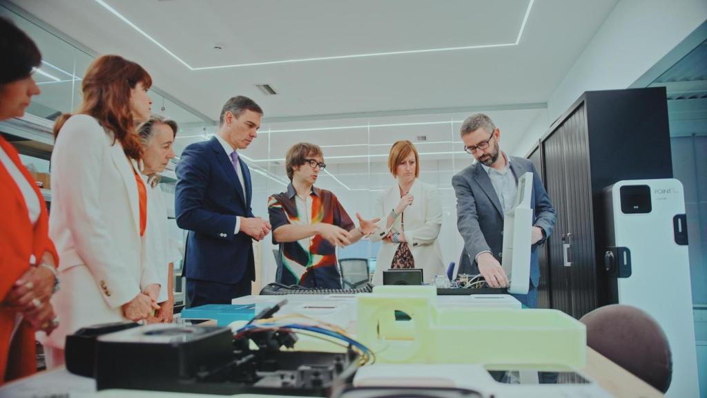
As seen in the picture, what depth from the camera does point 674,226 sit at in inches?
95.5

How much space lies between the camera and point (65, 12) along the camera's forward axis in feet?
10.8

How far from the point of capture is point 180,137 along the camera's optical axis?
5480mm

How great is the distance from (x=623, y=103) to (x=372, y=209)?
3581 millimetres

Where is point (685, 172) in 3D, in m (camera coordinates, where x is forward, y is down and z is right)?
(4.48, -0.28, 3.54)

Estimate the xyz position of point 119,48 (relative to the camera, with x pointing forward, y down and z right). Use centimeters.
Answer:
(391, -141, -218)

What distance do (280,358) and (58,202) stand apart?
91cm

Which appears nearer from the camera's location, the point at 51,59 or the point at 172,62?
the point at 51,59

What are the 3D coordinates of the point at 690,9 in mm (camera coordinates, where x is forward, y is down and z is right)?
(2322, -1048, 1865)

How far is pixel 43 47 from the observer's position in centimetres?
336

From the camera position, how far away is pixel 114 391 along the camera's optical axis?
27.4 inches

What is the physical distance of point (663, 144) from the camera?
275cm

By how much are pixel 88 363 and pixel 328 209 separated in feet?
5.68

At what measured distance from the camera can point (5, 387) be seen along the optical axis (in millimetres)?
726

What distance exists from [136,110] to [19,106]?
19.5 inches

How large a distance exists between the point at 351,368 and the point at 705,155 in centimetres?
522

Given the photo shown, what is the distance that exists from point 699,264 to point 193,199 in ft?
15.9

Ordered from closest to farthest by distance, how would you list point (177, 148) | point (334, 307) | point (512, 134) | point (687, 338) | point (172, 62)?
point (334, 307) → point (687, 338) → point (172, 62) → point (177, 148) → point (512, 134)

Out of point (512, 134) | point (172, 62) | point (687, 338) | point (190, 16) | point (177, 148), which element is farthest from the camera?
point (512, 134)

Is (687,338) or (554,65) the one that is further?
(554,65)

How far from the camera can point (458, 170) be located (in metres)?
6.07

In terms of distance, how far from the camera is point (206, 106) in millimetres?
5426

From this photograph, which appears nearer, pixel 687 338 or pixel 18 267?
pixel 18 267
